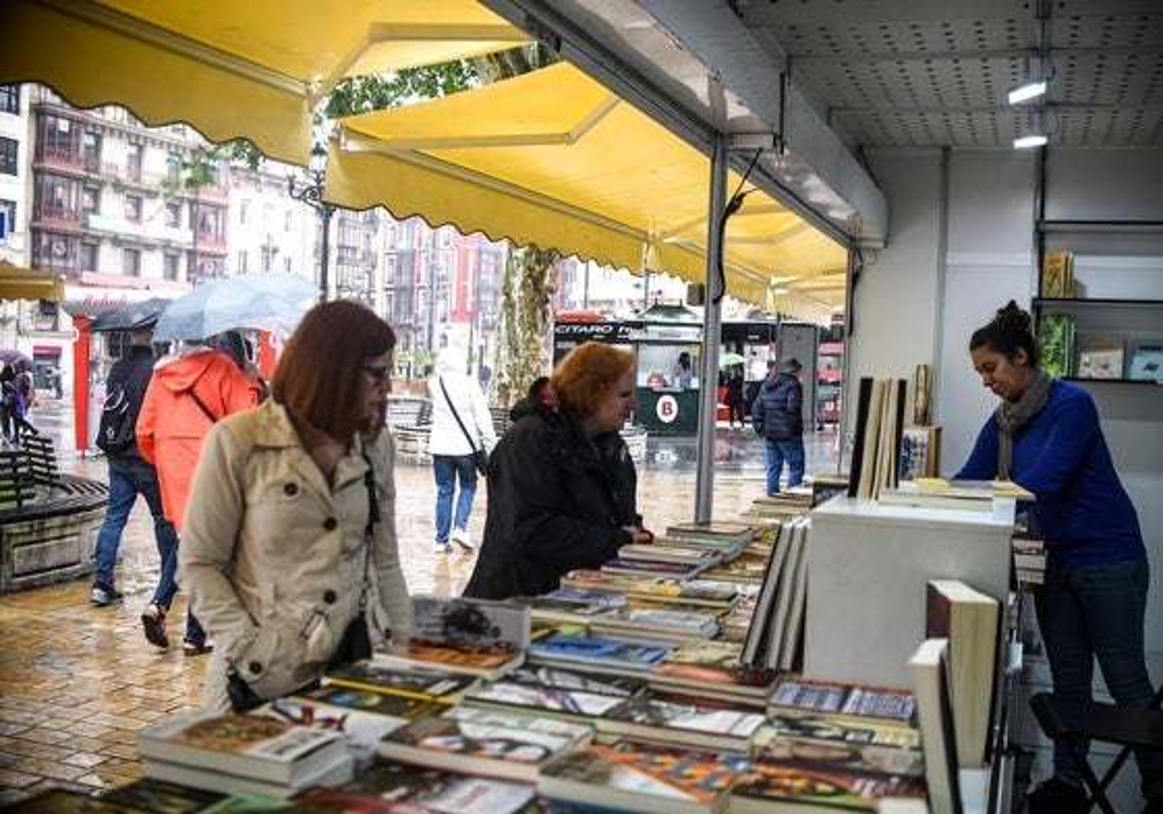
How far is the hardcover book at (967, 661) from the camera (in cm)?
181.7
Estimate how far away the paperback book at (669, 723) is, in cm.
172.0
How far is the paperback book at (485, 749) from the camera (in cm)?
160.3
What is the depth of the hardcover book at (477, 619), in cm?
213.7
